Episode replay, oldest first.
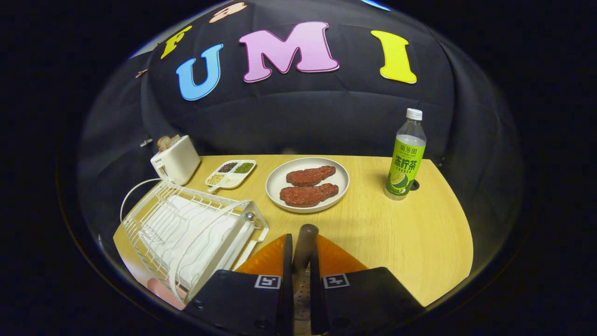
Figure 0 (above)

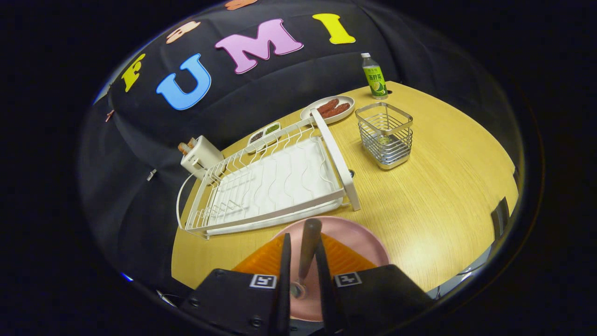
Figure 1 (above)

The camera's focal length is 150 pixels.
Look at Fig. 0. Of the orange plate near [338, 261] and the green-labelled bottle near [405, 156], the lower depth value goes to the orange plate.
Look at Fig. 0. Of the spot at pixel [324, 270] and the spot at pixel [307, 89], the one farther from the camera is the spot at pixel [307, 89].
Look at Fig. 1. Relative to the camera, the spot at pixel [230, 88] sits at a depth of 54.1 cm.
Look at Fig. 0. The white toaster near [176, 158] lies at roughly 40.3 cm from the camera.
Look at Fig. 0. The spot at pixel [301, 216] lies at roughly 28.2 cm from the camera.
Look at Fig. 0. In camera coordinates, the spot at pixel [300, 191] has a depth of 31.6 cm.
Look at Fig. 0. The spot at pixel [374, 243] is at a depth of 20.3 cm.
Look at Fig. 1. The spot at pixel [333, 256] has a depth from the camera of 9.3 cm.
